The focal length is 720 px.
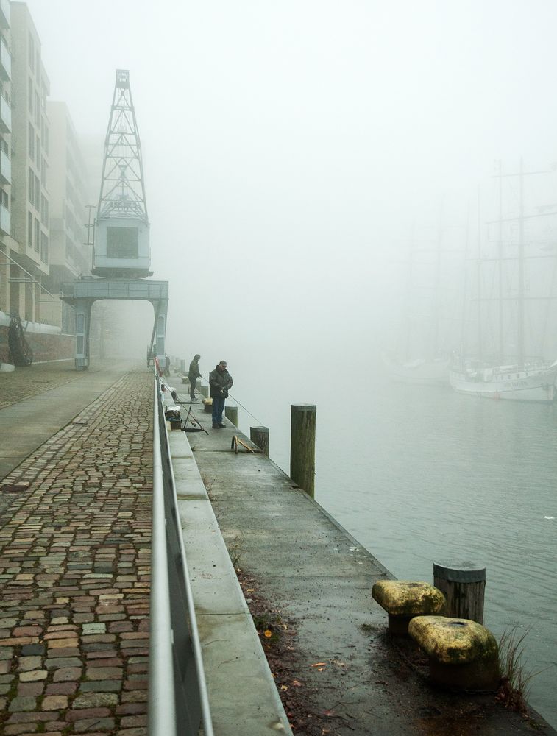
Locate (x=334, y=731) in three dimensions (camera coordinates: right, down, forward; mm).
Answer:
(325, 2114, 4191)

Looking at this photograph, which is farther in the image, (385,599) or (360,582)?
(360,582)

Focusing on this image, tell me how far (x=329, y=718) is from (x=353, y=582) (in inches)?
95.5

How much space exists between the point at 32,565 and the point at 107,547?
779 mm

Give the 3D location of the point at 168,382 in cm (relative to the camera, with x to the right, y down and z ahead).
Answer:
(-546, 71, 3591)

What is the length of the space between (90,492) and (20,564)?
305cm

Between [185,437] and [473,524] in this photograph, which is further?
[473,524]

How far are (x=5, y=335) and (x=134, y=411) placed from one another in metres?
23.4

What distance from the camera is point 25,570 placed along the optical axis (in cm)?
602

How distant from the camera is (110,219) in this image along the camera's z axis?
51.6 m

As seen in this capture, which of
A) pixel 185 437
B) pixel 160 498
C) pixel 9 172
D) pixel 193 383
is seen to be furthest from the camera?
pixel 9 172

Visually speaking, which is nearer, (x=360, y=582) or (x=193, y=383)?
(x=360, y=582)

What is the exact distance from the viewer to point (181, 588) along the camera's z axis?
11.4ft

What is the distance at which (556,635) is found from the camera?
36.2 ft

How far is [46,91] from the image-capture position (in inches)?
2362

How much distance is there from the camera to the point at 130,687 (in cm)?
406

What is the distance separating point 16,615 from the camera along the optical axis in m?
5.05

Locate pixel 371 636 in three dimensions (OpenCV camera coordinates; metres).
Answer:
(0.71, 2.04, 5.49)

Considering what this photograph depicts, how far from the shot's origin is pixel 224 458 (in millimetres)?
14125

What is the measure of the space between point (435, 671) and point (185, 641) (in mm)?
2562

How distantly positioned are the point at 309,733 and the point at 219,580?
5.71 feet

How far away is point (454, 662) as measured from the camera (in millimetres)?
4559

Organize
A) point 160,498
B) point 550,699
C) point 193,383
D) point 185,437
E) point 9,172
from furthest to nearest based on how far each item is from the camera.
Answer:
point 9,172 → point 193,383 → point 185,437 → point 550,699 → point 160,498
